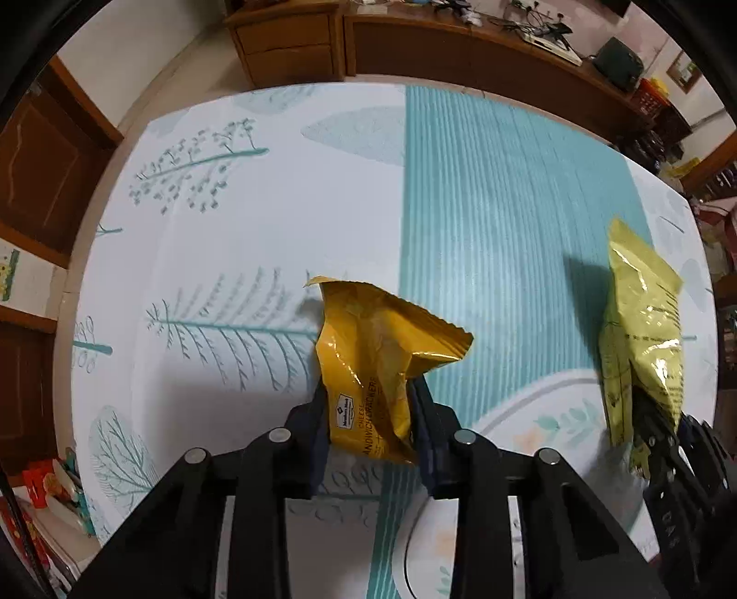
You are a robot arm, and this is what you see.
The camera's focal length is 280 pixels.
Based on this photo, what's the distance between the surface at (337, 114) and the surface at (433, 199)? Around 8.2 centimetres, point to point.
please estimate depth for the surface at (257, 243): The camera is 12.3 centimetres from the surface at (257, 243).
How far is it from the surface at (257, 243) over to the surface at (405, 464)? It's about 11.8 centimetres.
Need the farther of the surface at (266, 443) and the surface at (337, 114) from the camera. That's the surface at (337, 114).
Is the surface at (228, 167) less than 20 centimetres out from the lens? yes
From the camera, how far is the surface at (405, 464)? Around 10.5 centimetres.
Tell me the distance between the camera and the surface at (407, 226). The surface at (407, 226) sits about 12.5 centimetres away.
